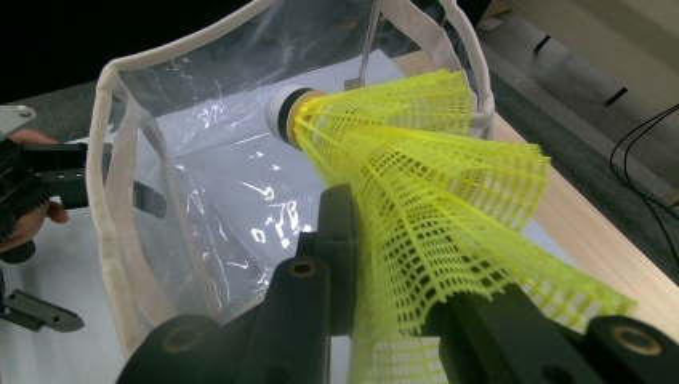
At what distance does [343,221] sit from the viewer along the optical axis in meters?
0.086

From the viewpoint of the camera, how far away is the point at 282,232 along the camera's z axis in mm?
352

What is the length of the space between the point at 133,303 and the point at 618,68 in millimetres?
1622

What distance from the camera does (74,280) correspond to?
31.1cm

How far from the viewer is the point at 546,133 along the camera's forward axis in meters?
1.448

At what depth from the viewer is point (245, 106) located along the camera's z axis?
43.7 cm

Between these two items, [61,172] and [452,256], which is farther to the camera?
[61,172]

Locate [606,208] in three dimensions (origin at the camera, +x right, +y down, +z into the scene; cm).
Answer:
(98.1, 6.4, 126.7)

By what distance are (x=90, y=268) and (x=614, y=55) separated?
1.622 meters

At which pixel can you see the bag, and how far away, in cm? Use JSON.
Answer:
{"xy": [199, 199], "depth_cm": 36.3}

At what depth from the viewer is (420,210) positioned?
0.271ft

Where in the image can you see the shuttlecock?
(417, 183)

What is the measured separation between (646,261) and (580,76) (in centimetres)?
163.4

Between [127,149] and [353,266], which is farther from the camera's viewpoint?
[127,149]

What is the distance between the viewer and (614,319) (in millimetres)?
59

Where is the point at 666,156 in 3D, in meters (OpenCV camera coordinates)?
(1.342, -0.145, 1.415)

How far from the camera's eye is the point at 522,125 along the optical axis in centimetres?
146.8
